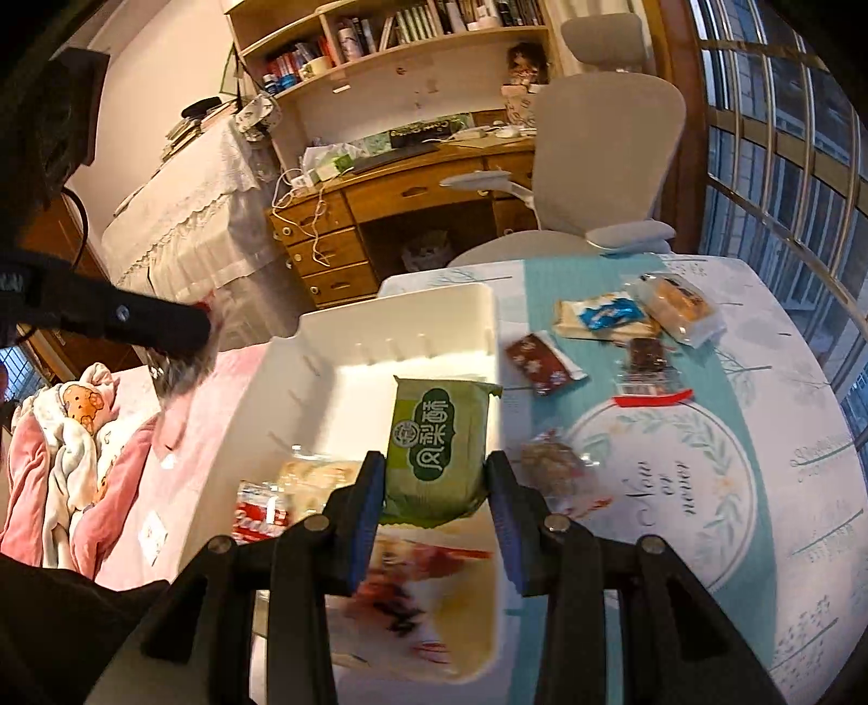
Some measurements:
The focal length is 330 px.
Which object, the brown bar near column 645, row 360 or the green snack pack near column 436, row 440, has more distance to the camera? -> I'd go with the brown bar.
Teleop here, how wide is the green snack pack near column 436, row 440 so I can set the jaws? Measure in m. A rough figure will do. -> Looks like 0.04 m.
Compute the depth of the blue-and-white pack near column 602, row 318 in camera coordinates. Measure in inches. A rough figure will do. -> Close to 13 in.
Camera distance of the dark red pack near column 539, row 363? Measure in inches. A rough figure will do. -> The camera is 13 in from the dark red pack near column 539, row 363.
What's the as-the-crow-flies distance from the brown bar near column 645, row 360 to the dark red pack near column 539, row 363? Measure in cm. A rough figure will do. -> Approximately 11 cm.
